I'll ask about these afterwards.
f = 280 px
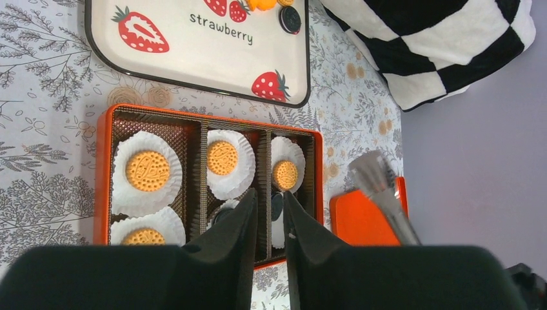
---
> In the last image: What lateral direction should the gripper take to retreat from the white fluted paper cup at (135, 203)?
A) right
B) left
A
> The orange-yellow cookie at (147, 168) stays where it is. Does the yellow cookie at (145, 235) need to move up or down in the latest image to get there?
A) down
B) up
B
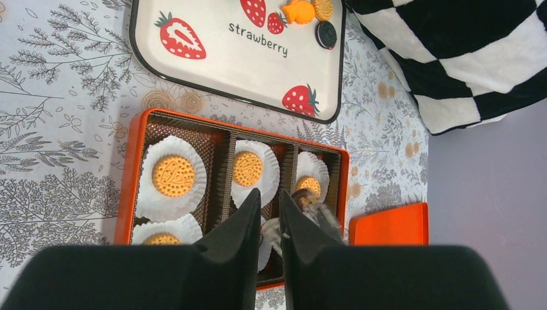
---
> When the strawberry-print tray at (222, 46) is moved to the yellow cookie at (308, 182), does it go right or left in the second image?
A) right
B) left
A
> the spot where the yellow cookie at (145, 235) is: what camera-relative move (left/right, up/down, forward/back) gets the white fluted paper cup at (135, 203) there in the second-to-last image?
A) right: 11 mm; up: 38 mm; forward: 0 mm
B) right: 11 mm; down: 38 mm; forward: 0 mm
B
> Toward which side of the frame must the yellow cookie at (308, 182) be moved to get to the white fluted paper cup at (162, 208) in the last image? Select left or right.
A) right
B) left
B
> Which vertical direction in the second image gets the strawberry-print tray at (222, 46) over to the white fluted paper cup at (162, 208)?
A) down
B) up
A
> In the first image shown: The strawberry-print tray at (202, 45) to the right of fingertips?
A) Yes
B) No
B
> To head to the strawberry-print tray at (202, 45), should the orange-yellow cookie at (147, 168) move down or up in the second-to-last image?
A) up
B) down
A
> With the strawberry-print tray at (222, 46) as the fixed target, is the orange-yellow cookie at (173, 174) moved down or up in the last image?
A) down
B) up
B
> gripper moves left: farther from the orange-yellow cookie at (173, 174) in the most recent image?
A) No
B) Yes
A
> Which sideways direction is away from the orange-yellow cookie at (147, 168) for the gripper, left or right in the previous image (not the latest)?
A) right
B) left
A
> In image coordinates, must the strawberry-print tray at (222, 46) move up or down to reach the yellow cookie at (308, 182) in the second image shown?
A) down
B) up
A
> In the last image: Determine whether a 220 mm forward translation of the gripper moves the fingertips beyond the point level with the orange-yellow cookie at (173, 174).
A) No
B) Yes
B
